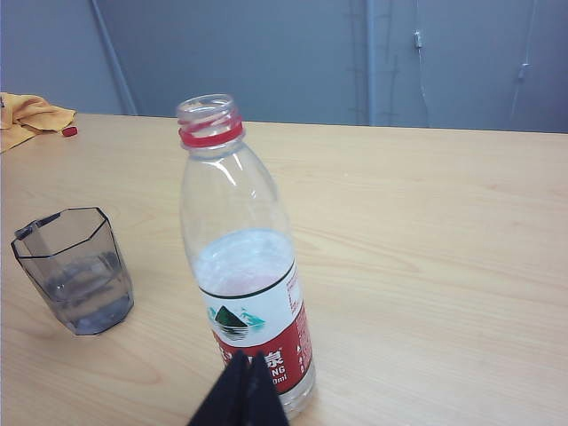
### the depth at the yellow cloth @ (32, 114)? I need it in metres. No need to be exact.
roughly 0.99 m

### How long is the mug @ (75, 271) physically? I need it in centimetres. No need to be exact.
roughly 12 cm

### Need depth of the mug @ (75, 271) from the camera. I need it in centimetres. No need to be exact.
roughly 35 cm

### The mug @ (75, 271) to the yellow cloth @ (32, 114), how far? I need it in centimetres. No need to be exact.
roughly 84 cm

